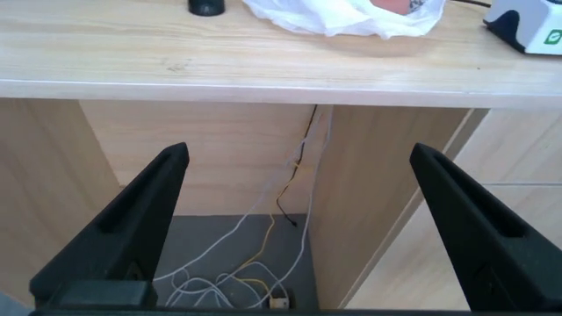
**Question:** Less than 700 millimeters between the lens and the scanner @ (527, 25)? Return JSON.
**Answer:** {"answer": true}

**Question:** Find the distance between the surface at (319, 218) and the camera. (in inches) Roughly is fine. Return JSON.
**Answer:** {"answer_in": 40}

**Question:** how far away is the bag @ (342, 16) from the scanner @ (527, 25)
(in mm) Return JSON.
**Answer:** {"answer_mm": 239}

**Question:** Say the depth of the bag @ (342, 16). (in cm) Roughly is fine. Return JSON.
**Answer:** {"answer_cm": 33}

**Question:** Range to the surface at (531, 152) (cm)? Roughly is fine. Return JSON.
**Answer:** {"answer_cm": 41}

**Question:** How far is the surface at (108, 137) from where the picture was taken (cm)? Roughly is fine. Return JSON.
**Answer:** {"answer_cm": 89}

